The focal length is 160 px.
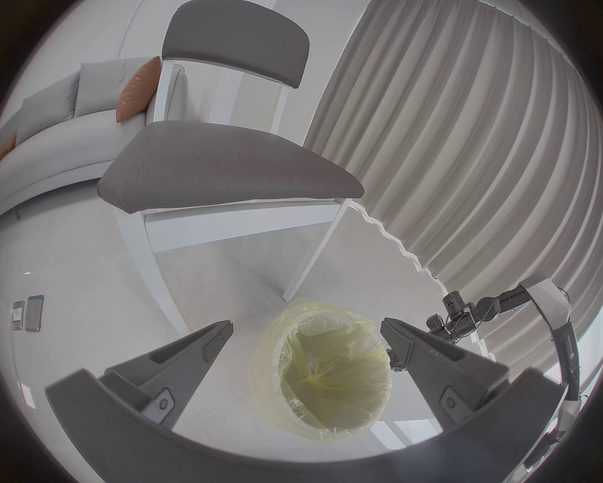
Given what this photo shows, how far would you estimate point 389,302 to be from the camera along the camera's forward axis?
0.74 meters

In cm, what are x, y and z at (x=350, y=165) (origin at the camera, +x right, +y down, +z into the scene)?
(48.2, -75.2, 147.3)

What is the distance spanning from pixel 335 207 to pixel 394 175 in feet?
3.93

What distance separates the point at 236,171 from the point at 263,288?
1.611 feet

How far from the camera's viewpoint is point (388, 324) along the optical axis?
8.1 cm

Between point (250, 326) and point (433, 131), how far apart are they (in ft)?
5.42

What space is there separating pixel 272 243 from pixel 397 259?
905 millimetres

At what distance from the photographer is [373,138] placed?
1.26m

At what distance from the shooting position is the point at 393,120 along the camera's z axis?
107.7 cm

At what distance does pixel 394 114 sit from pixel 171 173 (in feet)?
5.58

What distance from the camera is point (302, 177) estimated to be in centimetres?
18.9

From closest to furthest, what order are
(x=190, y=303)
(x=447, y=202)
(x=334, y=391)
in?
(x=334, y=391)
(x=190, y=303)
(x=447, y=202)

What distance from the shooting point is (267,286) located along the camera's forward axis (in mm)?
575

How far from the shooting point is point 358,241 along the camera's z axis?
1071 millimetres

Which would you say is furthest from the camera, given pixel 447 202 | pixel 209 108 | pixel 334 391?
pixel 447 202

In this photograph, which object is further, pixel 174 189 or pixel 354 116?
pixel 354 116

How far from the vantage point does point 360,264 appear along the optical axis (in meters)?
0.88

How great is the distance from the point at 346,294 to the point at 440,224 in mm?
988

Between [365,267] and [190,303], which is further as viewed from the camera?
[365,267]

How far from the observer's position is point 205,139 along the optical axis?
7.54 inches

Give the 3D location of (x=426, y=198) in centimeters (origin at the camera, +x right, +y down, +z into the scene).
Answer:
(97.8, -34.2, 105.1)

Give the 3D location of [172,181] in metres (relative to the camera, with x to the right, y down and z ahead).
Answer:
(-0.102, -0.048, 0.103)
